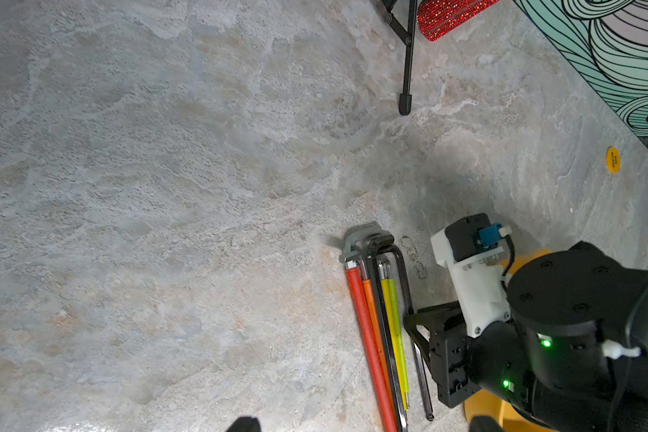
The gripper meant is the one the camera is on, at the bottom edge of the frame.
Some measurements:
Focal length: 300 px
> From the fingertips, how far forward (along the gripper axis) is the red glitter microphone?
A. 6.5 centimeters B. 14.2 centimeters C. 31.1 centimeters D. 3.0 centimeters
C
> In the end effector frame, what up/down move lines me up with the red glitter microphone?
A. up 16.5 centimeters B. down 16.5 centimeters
A
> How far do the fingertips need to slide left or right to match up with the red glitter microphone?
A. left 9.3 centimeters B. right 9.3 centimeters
B
